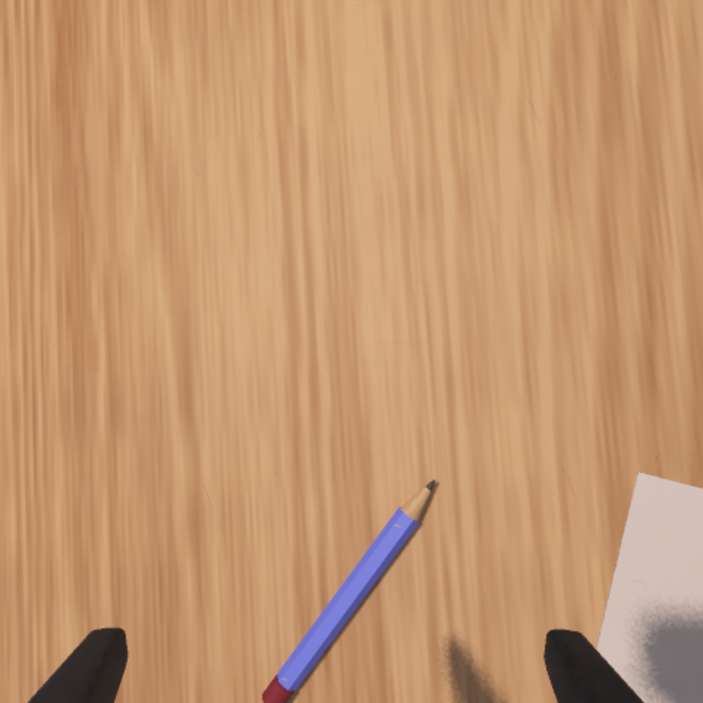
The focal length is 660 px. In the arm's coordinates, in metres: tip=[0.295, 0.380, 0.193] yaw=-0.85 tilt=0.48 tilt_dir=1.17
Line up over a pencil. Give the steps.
Pencil: at (347, 598)
Where the gripper would land: (430, 496)
Offset right in the picture ≈ -0.033 m
Offset up in the picture ≈ -0.039 m
Picture right, in the arm's axes = (cos(yaw), sin(yaw)) = (cos(-0.85), sin(-0.85)) = (0.660, -0.751)
Picture up, in the arm's axes = (-sin(yaw), cos(yaw)) = (0.751, 0.660)
Move = offset right × picture right + offset up × picture up = -0.033 × (0.660, -0.751) + (-0.039) × (0.751, 0.660) = (-0.051, -0.001) m
New position = tip + move = (0.295, 0.380) + (-0.051, -0.001) = (0.244, 0.379) m
Distance to move = √((-0.051)² + (-0.001)²) = 0.051 m
Lined up already (within 0.02 m)? 0.051 ≥ 0.02, so no
